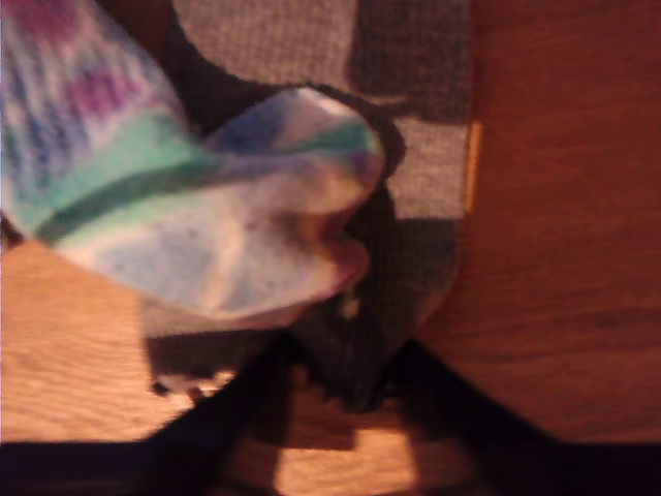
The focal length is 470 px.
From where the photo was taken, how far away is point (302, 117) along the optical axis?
0.11 meters

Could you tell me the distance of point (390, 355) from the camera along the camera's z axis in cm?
12.2

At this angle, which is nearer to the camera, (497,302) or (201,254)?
(201,254)

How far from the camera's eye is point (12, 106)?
0.314 feet

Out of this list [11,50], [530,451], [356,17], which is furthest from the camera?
[356,17]

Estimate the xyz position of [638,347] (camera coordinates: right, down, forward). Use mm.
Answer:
(83, 27, 130)

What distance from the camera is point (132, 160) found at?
0.10 metres

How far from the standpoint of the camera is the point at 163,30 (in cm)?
12.3

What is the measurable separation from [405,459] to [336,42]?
0.12 metres

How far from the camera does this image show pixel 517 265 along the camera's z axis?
0.425 ft

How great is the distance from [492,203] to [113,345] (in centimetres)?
11.6

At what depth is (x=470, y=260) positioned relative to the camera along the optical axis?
0.13 meters

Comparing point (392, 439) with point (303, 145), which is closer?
point (303, 145)

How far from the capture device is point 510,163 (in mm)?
127

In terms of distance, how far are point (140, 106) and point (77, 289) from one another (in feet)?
0.22

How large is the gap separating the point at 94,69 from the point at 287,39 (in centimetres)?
4.7

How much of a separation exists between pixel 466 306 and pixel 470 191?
3.2cm

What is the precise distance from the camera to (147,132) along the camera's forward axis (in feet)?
0.32

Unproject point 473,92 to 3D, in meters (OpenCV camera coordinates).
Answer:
(0.036, -0.042, 0.126)

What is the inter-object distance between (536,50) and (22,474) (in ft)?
0.45

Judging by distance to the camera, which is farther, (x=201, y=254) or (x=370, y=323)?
(x=370, y=323)

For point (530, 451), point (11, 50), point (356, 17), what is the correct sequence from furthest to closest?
point (356, 17)
point (11, 50)
point (530, 451)

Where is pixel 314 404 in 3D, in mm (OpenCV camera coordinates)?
(-7, 45, 136)
